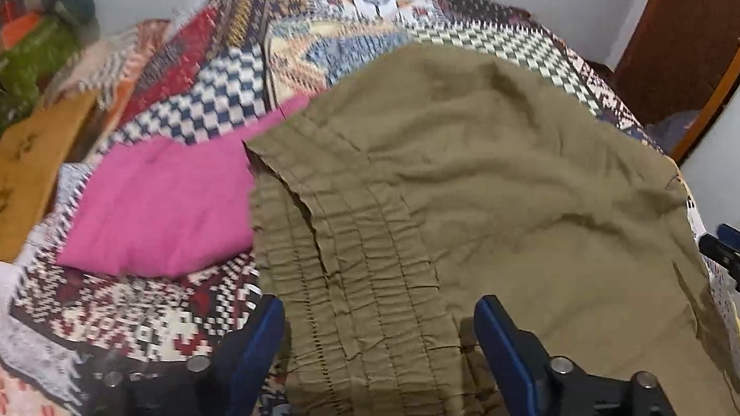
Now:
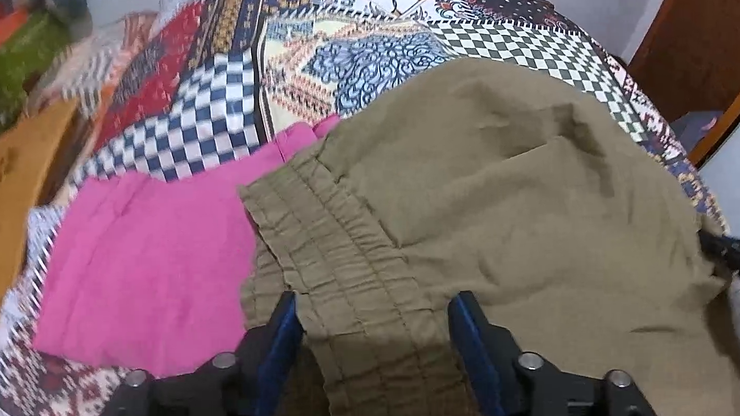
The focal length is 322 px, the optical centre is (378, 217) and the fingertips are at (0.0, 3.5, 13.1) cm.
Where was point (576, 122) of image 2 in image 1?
[500, 78]
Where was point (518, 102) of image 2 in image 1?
[455, 67]
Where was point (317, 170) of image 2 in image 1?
[303, 121]
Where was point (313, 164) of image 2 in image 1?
[300, 118]
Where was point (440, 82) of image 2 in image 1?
[400, 56]
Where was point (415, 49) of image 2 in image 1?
[389, 43]
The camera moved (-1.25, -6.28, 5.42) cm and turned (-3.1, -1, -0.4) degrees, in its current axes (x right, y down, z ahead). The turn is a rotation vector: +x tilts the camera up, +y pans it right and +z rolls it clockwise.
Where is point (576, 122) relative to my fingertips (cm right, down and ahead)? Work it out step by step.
Match in image 1: (500, 78)
Lens distortion: too large to triangulate
Depth by eye ≈ 17.4 cm
Right of the camera ≈ 12.9 cm
Down from the camera ≈ -6.2 cm
From the fingertips = (right, down, depth) - fingertips = (12.9, -6.2, 17.4) - (0.0, 3.5, 13.1) = (12.9, -9.7, 4.3) cm
Between the fingers? no
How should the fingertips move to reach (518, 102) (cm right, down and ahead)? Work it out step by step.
Match in image 1: (455, 67)
Lens distortion: too large to triangulate
Depth by eye ≈ 18.0 cm
Right of the camera ≈ 8.9 cm
Down from the camera ≈ -7.3 cm
From the fingertips = (right, down, depth) - fingertips = (8.9, -7.3, 18.0) - (0.0, 3.5, 13.1) = (8.9, -10.8, 4.9) cm
Between the fingers? no
